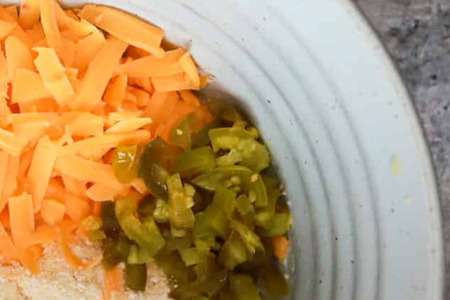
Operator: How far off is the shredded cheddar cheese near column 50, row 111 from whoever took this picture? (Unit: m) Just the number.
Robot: 0.484
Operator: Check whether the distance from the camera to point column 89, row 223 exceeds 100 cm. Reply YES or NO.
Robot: NO
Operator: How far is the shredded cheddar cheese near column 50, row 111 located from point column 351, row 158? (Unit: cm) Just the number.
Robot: 9.4
